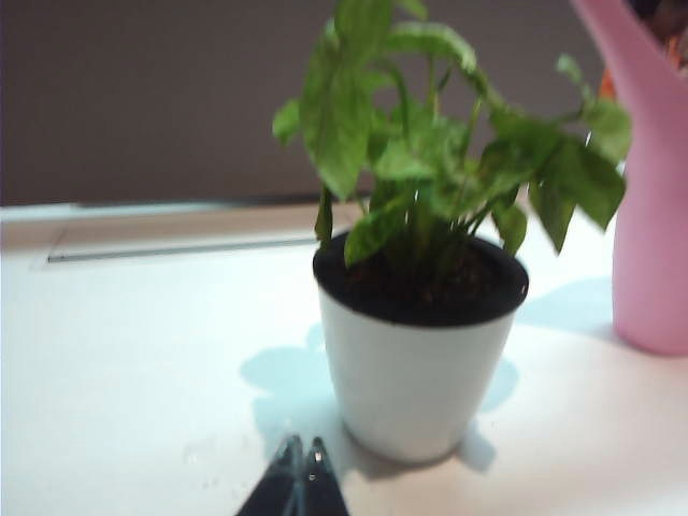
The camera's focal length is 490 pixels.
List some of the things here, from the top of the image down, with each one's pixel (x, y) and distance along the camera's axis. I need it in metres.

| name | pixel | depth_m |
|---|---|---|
| white potted plant | [421, 166] | 0.191 |
| pink watering can | [650, 271] | 0.412 |

